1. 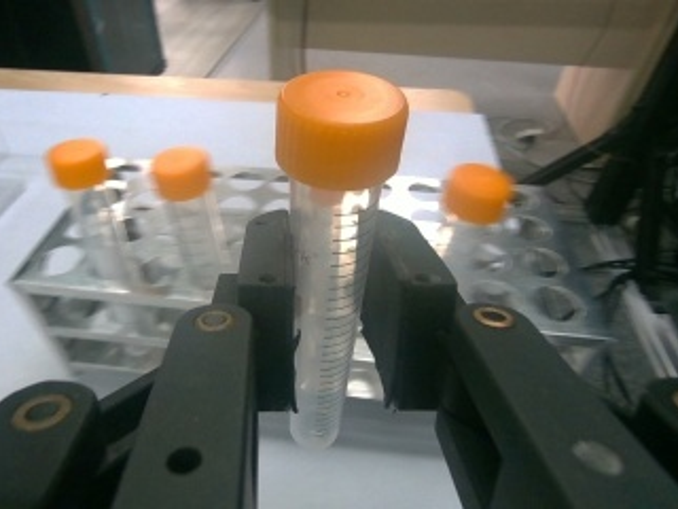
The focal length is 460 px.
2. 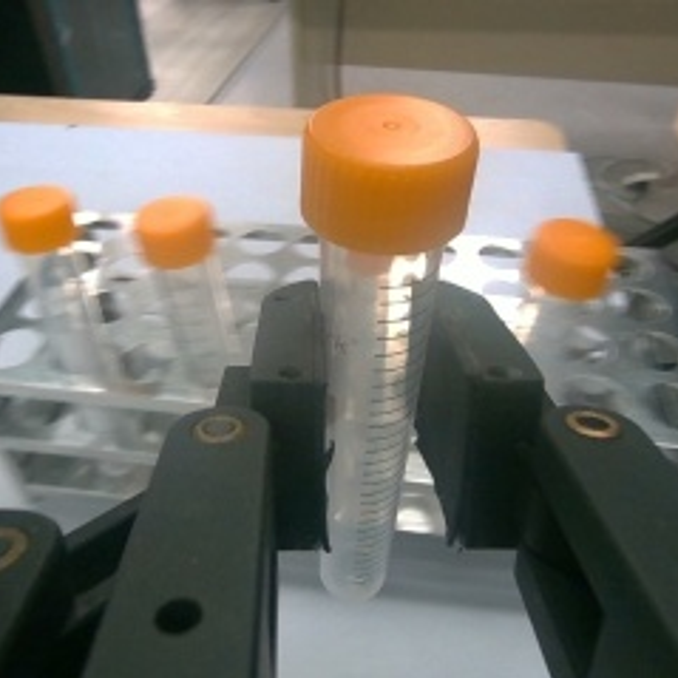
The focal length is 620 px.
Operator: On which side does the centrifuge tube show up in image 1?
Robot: left
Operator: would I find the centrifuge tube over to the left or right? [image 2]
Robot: left
